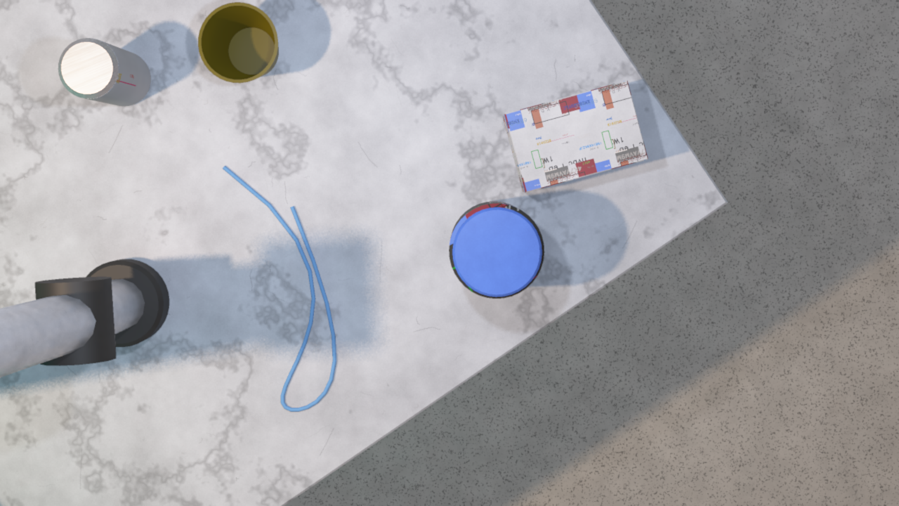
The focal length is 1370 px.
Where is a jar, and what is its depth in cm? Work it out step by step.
Location: (496, 249)
Edge pixels: (453, 229), (539, 272)
Size in pixels = √((539 − 453)² + (272 − 229)²) = 96 px
Physical size ≈ 8.4 cm
Distance from the camera = focal length × physical size ÷ size in pixels = 1370 × 8.4 ÷ 96 = 119.9 cm
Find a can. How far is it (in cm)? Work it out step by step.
Location: (104, 72)
Edge pixels: (97, 100), (111, 45)
Size in pixels = √((111 − 97)² + (100 − 45)²) = 57 px
Physical size ≈ 5.0 cm
Distance from the camera = focal length × physical size ÷ size in pixels = 1370 × 5.0 ÷ 57 = 120.2 cm
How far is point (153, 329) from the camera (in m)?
1.306
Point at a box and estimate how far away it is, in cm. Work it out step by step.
Location: (574, 136)
Edge pixels: (513, 153), (637, 119)
Size in pixels = √((637 − 513)² + (153 − 119)²) = 129 px
Physical size ≈ 11.9 cm
Distance from the camera = focal length × physical size ÷ size in pixels = 1370 × 11.9 ÷ 129 = 126.4 cm
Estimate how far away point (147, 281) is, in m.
1.301
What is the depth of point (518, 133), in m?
1.257
